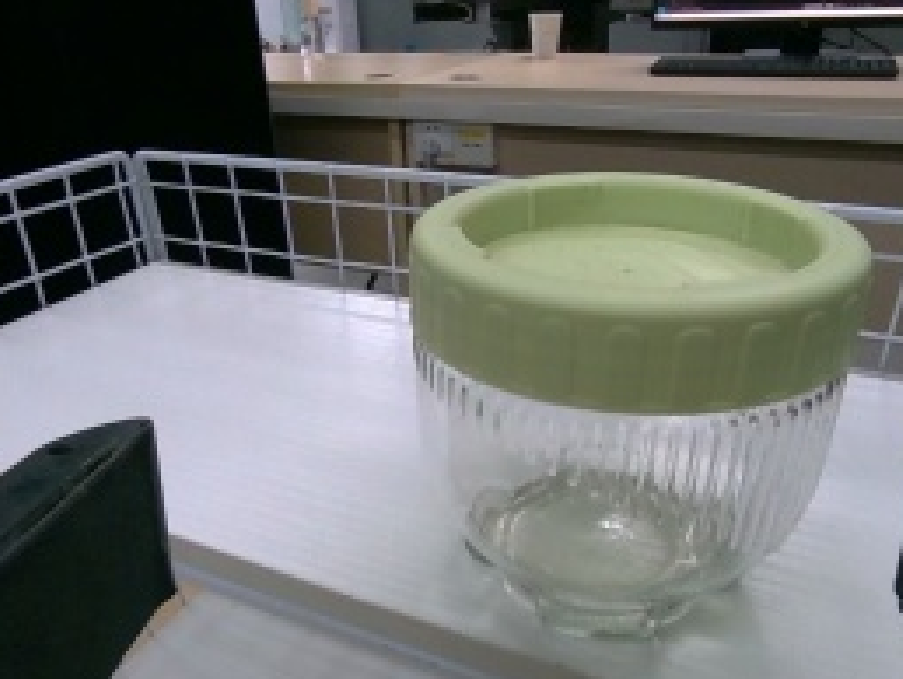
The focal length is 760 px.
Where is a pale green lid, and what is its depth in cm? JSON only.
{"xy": [624, 292], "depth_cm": 10.6}
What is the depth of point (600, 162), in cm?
140.2
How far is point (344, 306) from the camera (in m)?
0.300
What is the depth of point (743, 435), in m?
0.113
